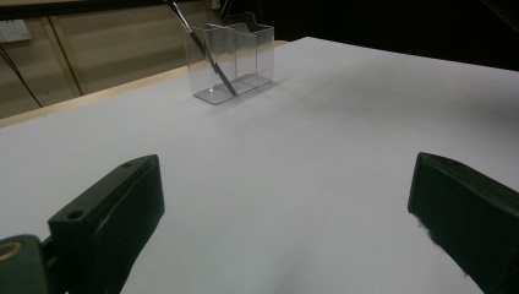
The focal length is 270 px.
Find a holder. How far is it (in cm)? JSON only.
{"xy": [236, 39], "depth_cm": 35.3}
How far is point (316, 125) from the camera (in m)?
0.325
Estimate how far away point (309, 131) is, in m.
0.314
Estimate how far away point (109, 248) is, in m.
0.062
